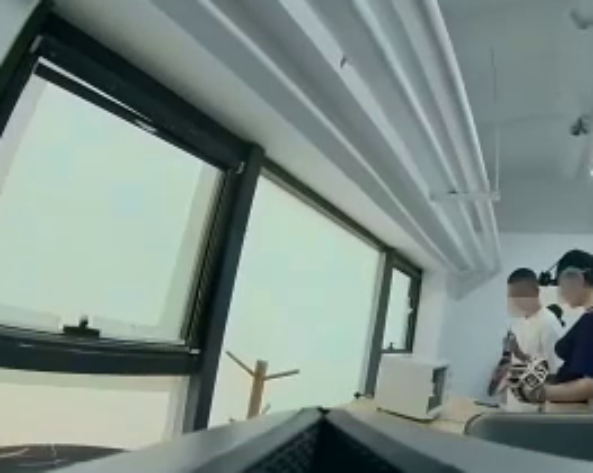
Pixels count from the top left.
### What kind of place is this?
a room with large windows

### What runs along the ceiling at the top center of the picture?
white pipes

### Pick the nearer of the spot at pixel (528,97) and the mug tree at (258,384).
The mug tree at (258,384)

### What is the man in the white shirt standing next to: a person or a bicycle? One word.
person

